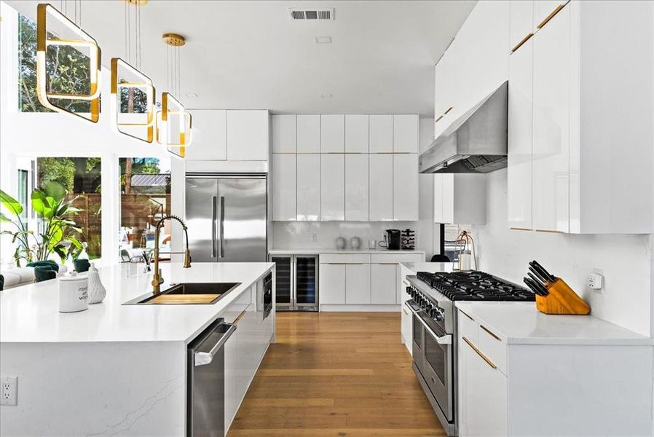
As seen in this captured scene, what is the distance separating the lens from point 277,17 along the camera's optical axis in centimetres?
335

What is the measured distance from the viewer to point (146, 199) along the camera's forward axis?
6703mm

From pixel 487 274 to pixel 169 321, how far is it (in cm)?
260

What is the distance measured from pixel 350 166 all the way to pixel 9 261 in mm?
5038

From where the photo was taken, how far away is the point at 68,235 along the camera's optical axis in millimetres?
6555

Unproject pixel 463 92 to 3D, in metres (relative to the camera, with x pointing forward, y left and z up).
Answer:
(3.45, -1.05, 0.97)

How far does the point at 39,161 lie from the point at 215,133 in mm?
2782

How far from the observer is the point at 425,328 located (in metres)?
3.02

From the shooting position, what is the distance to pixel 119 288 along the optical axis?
2873mm

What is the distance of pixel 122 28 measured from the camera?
3.50 meters

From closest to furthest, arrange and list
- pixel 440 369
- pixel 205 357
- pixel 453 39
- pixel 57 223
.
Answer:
pixel 205 357
pixel 440 369
pixel 453 39
pixel 57 223

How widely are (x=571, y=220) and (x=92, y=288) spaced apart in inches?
91.3

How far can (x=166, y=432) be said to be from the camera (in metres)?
1.71

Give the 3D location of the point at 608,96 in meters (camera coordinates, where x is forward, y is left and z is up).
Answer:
(1.84, -1.16, 0.50)

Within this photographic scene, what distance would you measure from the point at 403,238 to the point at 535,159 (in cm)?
442

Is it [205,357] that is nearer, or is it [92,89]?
[205,357]

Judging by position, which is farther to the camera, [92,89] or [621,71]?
[92,89]

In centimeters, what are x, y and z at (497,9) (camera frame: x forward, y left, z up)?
(275, -104, 128)

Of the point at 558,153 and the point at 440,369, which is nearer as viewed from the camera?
the point at 558,153

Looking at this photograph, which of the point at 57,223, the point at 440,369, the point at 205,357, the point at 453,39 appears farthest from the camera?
the point at 57,223

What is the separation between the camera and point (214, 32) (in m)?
3.61

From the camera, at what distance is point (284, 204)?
6535mm

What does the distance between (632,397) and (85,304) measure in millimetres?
2478
